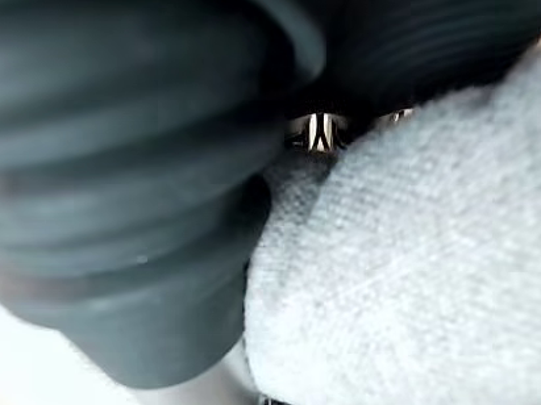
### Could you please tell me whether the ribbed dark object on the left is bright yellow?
No, it's dark grey-green.

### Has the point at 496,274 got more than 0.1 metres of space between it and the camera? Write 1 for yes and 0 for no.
0

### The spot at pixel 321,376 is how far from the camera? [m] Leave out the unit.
0.06

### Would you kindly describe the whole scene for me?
This is a blurry close-up with a dark, ribbed object filling the left side and pale grey textured fabric on the right. Between them, near the top, are small shiny metallic-looking details against a very dark area. The bottom left corner is bright white.

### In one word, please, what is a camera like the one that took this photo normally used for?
Photography

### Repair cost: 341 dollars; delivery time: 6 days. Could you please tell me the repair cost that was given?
341 dollars

